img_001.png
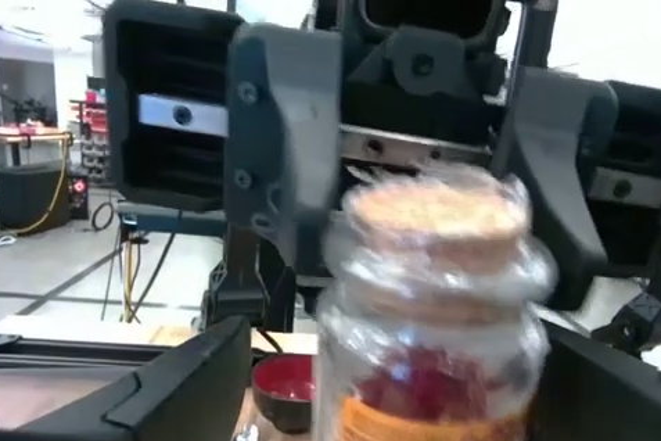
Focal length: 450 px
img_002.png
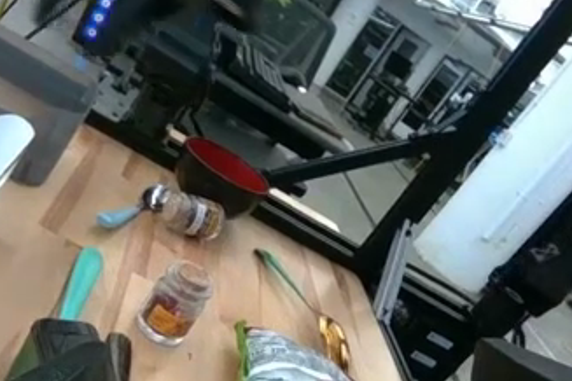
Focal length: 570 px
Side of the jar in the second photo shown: left.
